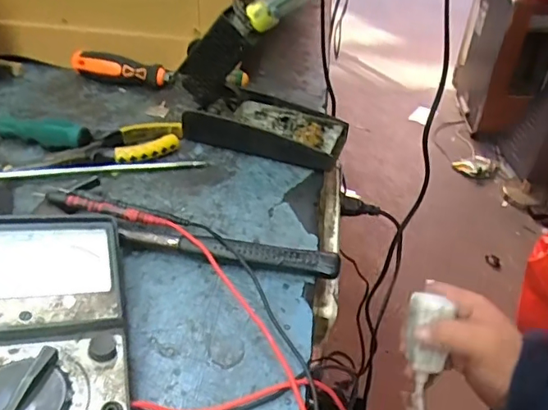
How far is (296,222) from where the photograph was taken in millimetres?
462

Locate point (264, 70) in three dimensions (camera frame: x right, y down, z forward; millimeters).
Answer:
(-12, -170, 670)

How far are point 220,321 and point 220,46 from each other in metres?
0.26

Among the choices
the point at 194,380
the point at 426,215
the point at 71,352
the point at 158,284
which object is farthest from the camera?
the point at 426,215

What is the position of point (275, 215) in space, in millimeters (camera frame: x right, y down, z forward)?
(1, 9, 466)

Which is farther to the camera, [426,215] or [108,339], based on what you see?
[426,215]

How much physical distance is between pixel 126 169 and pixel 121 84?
0.18 m

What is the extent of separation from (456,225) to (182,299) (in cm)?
139.9

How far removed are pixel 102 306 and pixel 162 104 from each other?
1.086ft

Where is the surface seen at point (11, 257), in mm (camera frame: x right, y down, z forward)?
(-171, 35, 345)

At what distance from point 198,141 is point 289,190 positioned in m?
0.12

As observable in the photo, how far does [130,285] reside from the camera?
0.40 metres

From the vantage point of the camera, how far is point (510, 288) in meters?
1.54

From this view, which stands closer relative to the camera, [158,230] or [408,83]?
[158,230]

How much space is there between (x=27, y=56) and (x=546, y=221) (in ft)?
5.24

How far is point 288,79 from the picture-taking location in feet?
2.19

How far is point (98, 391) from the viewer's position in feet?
0.97

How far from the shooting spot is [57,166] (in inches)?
19.42

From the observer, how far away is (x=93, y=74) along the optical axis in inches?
25.19

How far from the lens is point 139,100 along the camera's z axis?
0.62 meters

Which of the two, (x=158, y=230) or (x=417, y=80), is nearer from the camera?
(x=158, y=230)

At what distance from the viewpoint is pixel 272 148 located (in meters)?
0.52

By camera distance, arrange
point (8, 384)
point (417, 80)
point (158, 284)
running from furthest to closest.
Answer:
point (417, 80) → point (158, 284) → point (8, 384)
